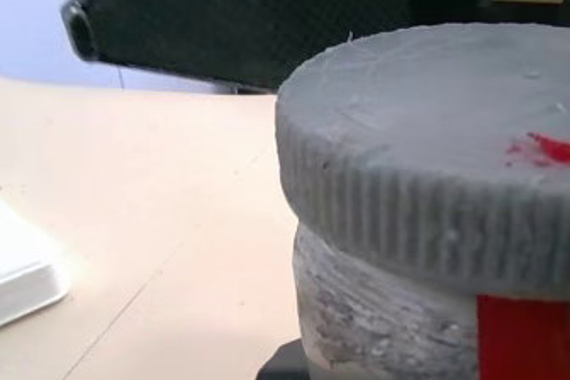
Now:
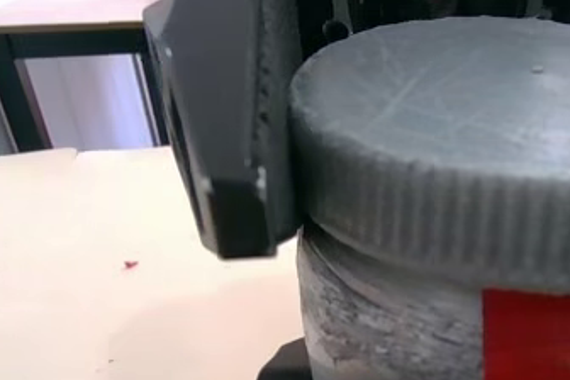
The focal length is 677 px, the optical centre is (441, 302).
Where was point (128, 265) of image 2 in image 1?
hidden
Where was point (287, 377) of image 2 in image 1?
on the gripper
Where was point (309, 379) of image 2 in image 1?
on the gripper
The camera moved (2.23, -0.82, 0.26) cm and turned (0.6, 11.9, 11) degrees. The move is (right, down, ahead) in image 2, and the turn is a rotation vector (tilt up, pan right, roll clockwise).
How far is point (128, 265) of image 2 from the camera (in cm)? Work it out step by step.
In image 1: hidden, so can't triangulate
Estimated depth ≈ 40.4 cm
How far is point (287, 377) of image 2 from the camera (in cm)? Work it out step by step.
In image 1: it moves with the camera, so can't triangulate
Estimated depth ≈ 7.3 cm
